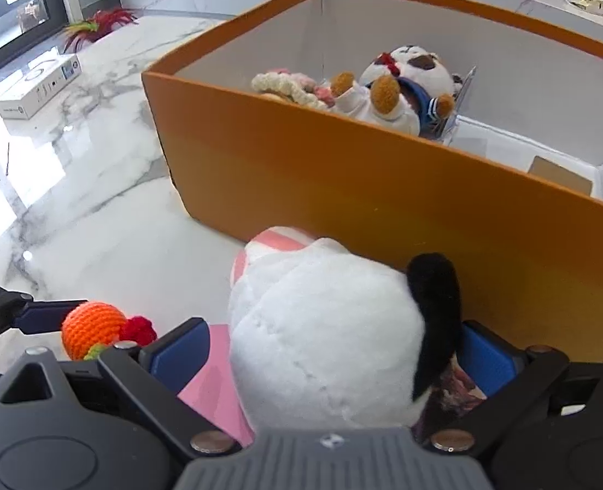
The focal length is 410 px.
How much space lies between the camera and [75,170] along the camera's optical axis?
33.5 centimetres

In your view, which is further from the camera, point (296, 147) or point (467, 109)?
point (467, 109)

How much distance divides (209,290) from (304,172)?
4.06 inches

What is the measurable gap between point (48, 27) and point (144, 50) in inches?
87.03

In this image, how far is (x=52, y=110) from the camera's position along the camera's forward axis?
42.2cm

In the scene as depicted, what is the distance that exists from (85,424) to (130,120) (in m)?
0.385

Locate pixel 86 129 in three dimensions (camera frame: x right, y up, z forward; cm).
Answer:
(-23.1, 11.9, 38.0)

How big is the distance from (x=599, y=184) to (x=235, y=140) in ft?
0.978

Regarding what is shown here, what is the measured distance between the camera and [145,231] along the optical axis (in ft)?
0.920

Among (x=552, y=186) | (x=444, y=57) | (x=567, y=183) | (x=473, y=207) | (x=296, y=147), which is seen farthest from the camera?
(x=444, y=57)

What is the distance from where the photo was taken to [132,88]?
0.427 m

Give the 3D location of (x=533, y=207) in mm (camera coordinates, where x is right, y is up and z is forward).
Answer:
(86, 13, 133)

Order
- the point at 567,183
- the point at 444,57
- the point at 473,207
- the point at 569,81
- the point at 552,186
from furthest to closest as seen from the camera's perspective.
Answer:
the point at 444,57, the point at 569,81, the point at 567,183, the point at 473,207, the point at 552,186

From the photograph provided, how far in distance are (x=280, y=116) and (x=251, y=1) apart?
5.585ft

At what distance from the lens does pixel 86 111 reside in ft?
1.331

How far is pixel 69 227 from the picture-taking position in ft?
0.947

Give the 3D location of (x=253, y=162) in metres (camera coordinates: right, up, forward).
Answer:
(-0.024, 0.041, 0.200)

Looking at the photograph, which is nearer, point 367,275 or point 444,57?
point 367,275

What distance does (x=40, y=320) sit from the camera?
18.9 centimetres

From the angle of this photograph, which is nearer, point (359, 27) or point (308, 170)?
point (308, 170)

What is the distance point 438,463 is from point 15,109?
56.2cm

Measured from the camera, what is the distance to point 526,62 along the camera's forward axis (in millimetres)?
266

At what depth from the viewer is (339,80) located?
0.741ft
